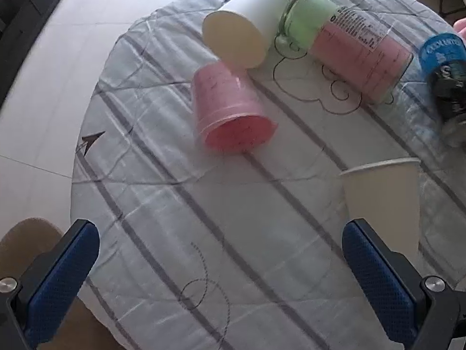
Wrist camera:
Would the pink cup located at 225,114 have to move leftward in the image to sit directly above or below the white paper cup located at 383,200? -> No
If the image were wrongly displayed as its mirror image, which way would one look from the green mug to find the pink cup located at 225,114, left or right? -> Right
If the arm swaps the places of the white paper cup located at 383,200 and the green mug, which way does the green mug travel in the image, left or right? -> Right
